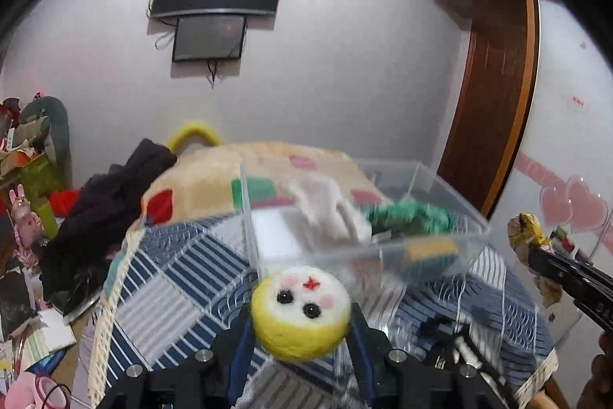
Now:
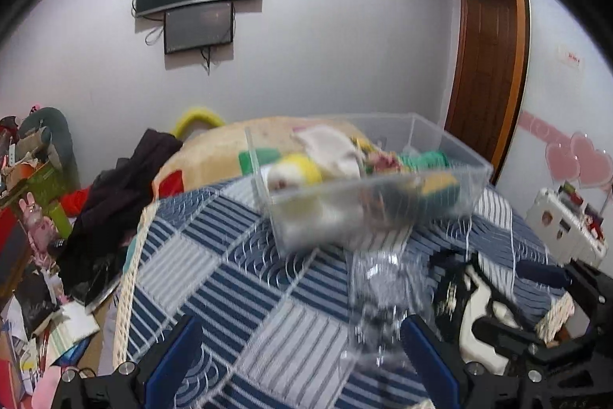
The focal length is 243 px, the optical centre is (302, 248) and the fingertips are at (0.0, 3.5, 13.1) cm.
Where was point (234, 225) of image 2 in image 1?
[220, 273]
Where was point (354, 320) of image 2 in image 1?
[338, 392]
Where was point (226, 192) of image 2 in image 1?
[214, 232]
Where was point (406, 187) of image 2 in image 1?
[402, 252]
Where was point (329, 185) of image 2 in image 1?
[321, 247]
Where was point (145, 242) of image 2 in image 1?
[126, 276]
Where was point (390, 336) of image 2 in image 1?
out of view
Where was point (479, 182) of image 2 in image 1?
[477, 245]
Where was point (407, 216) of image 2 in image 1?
[400, 280]
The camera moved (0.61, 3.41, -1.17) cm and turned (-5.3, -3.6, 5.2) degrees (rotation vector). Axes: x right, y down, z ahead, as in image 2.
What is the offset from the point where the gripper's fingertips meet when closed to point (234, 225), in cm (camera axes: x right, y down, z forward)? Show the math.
Same point in image 1: (220, 273)
Lens distortion: small
Without the rotation = (220, 273) rotated by (5.3, 3.6, -5.2) degrees = (239, 257)
Shift in y = 257 - 225 = 32 px
Pixels from centre = 257 - 248 = 9 px
Depth = (focal length * move down - pixels from centre * move ahead) / shift = (243 * 3.41 - 9 * (-1.17)) / 32 = (828.63 - (-10.53)) / 32 = 839.16 / 32 = 26.2 cm
Right of the camera ≈ -7.6 cm
Down from the camera ≈ -2.6 cm
Offset = (right, down, depth) - fingertips = (-7.6, -2.6, 26.2) - (0.0, 3.5, 13.1) = (-7.6, -6.1, 13.1) cm
If I closed now, would that point be between the fingertips? no
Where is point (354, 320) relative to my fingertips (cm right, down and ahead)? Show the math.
Same point in image 1: (338, 392)
Lens distortion: too large to triangulate
Estimated depth ≈ 17.3 cm
Right of the camera ≈ 3.9 cm
Down from the camera ≈ 5.4 cm
Offset = (right, down, depth) - fingertips = (3.9, 5.4, 17.3) - (0.0, 3.5, 13.1) = (3.9, 1.9, 4.2) cm
If I closed now, would that point be between the fingertips? no
